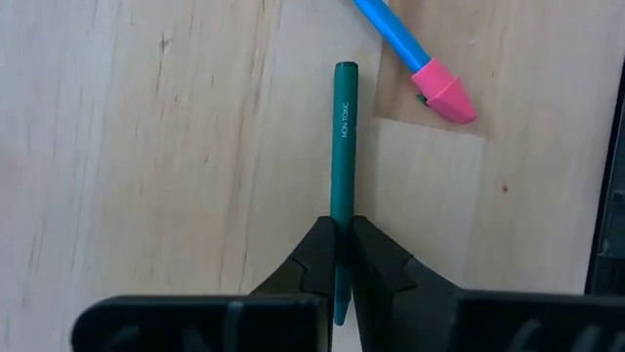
Let's figure out how wide the pink eraser cap at (x=441, y=87) is. Measure in millimeters. Roughly is fine. It measures about 12mm.
What's the range from the camera to the teal crayon at (x=346, y=69)? Measure in millimeters. Roughly is fine. I'd say 96mm.
Tell me the distance from the viewpoint to the pink eraser cap at (x=441, y=87). Measure in millimeters. Roughly is fine. Depth: 98mm.
